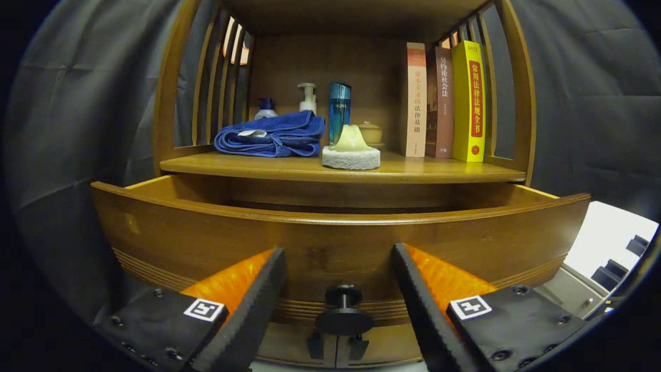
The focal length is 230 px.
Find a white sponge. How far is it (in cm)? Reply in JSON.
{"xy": [362, 159], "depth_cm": 29.3}
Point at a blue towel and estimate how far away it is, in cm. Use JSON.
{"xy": [294, 129], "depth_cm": 40.7}
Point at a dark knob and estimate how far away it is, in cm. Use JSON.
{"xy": [346, 320], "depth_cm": 10.2}
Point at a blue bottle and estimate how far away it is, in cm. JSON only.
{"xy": [339, 89], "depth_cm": 55.4}
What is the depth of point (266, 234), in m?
0.147
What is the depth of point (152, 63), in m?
0.733
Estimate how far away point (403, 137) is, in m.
0.513
